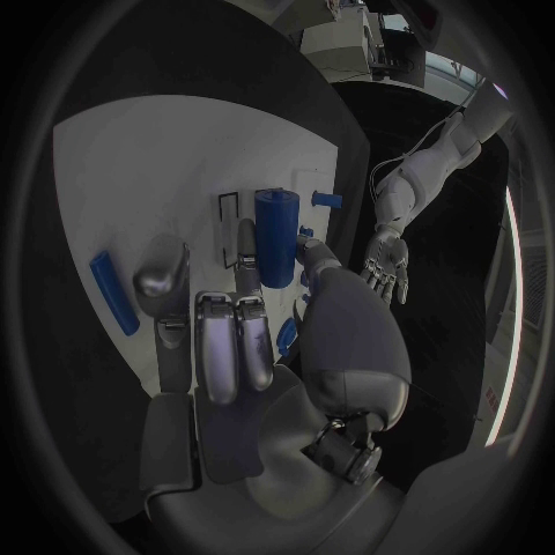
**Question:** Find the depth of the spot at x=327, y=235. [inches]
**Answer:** 13.9

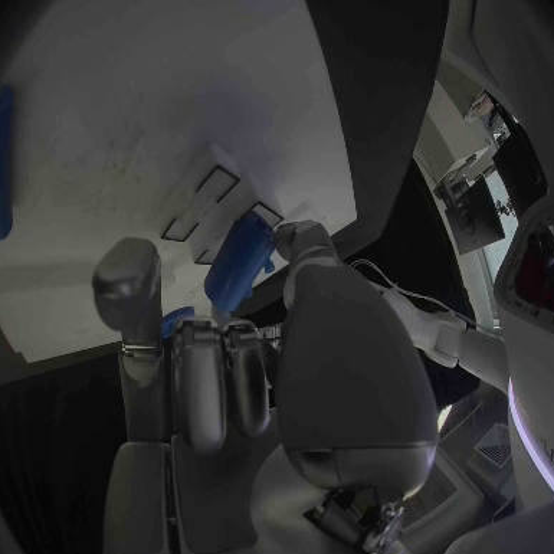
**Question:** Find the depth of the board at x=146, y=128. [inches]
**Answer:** 2.5

